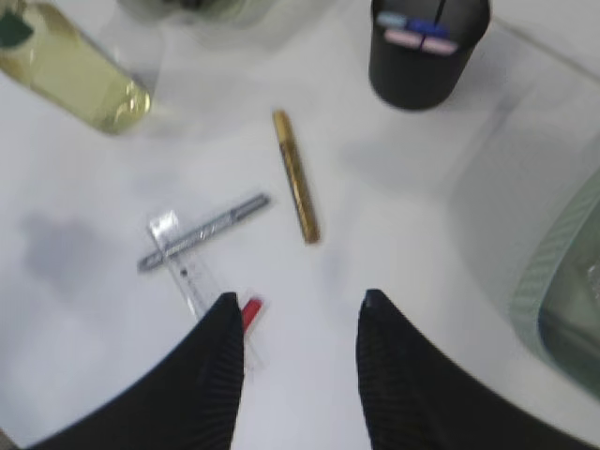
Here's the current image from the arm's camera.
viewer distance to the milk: Not visible
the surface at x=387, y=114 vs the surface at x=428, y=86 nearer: The surface at x=428, y=86
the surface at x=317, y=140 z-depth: 41.8 cm
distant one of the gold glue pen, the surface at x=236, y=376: The gold glue pen
